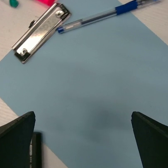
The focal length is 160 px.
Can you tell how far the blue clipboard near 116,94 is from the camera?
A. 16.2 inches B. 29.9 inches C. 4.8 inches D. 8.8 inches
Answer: D
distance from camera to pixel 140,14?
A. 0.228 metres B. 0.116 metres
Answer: A
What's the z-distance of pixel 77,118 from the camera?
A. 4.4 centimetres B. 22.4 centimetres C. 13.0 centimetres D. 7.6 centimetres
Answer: B
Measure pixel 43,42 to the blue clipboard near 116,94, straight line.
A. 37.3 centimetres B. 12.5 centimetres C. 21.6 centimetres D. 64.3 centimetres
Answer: B
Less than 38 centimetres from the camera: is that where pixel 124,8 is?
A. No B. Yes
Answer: B
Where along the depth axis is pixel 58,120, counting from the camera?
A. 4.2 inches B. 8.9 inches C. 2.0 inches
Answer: B
